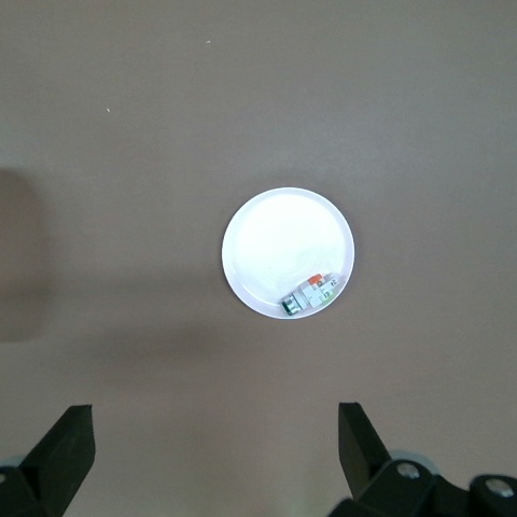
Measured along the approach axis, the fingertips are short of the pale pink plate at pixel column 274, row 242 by 43.5 cm.
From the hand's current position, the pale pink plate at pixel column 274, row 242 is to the right.
